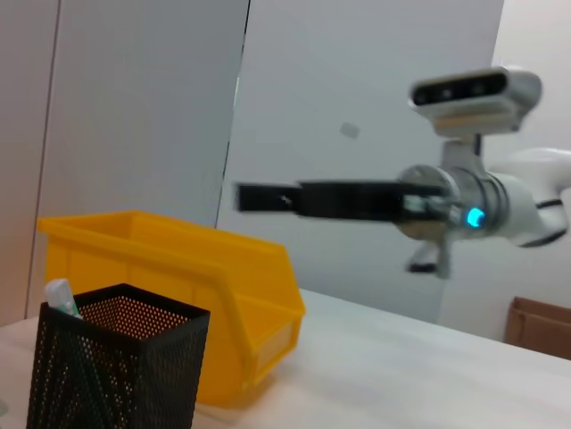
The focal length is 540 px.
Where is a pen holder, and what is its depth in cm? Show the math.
Pixel: (114, 367)
Edges: (35, 351), (201, 370)
Apparent span = √((201 − 35)² + (370 − 351)²) = 167 px
Physical span ≈ 9.8 cm
Distance = focal length × physical span / apparent span = 540 × 9.8 / 167 = 31.7 cm
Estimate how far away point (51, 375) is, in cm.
30.5
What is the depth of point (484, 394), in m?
0.582
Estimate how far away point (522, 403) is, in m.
0.577
